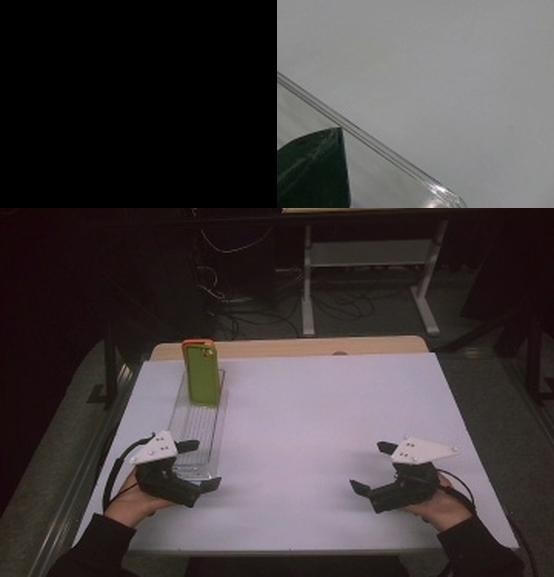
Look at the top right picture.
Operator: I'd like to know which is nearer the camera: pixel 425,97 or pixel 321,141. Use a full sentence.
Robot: Weighing pixel 425,97 against pixel 321,141 for camera distance, the nearer is pixel 321,141.
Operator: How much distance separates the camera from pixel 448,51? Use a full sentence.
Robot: The picture puts pixel 448,51 at a depth of 28.5 cm.
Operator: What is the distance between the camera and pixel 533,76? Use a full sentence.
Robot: Seen from the camera, pixel 533,76 lies at a depth of 25.6 cm.
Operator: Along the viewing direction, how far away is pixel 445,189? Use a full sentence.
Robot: Along the camera's viewing axis, pixel 445,189 is 19.5 cm out.
